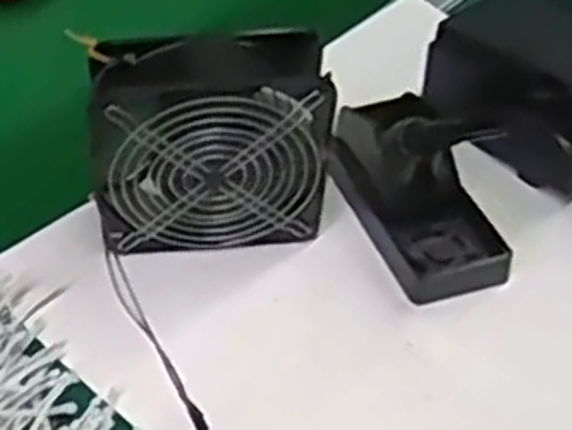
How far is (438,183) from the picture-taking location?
711 mm

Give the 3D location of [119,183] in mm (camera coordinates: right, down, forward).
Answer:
(-107, -20, 635)

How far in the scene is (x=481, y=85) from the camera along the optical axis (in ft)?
2.460

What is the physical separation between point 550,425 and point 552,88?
0.228m

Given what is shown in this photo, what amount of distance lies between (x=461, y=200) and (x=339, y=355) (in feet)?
0.447

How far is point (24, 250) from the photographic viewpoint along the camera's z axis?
2.197 feet

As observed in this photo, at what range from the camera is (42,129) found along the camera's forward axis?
110.6cm

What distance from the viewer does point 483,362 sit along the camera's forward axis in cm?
65.5

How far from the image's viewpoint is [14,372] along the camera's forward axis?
1.986 feet

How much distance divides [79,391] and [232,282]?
136 mm

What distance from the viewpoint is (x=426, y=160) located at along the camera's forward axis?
2.224ft

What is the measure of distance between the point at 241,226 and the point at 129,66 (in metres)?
0.131

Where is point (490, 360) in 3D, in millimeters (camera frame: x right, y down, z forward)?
(125, 90, 656)

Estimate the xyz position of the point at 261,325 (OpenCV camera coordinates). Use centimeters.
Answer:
(-1.7, 7.5, 68.5)

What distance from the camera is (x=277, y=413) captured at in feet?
2.271

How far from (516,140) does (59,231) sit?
1.092ft

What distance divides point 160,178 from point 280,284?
110 millimetres

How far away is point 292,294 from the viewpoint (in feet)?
2.209
